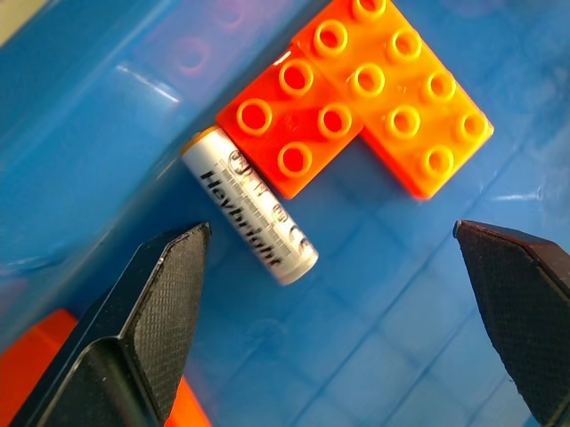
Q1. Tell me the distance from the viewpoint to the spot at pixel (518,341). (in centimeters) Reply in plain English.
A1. Around 7.3 cm.

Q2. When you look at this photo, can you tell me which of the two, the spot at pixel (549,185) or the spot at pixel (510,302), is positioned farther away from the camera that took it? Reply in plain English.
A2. Probably the spot at pixel (549,185).

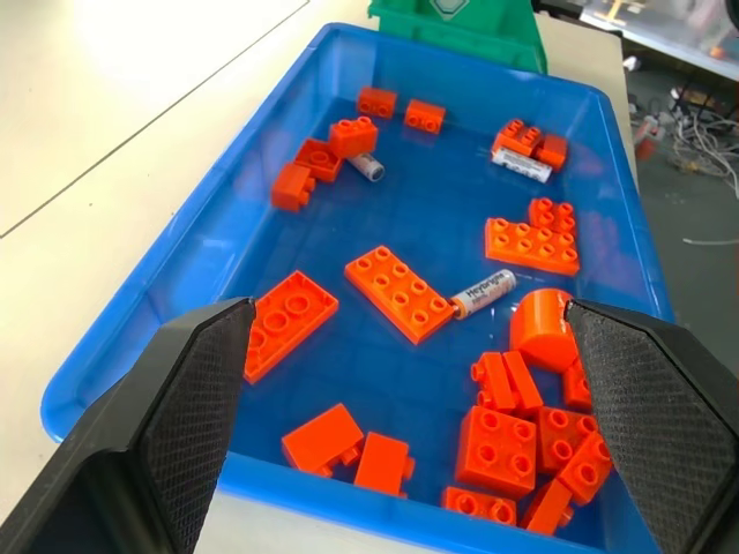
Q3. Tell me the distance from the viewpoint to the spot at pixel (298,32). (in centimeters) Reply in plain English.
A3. Around 47.2 cm.

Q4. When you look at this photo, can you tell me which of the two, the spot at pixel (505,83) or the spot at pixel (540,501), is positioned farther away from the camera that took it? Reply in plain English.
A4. Probably the spot at pixel (505,83).

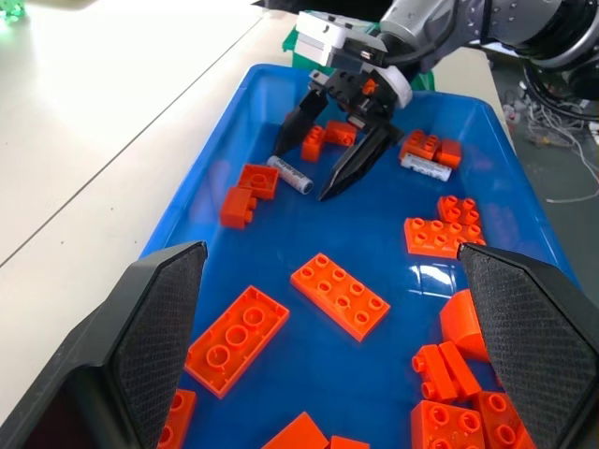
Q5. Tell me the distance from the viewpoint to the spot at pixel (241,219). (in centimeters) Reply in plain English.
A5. Around 26.9 cm.

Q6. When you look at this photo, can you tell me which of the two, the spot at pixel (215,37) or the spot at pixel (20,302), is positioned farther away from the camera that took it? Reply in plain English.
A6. Probably the spot at pixel (215,37).

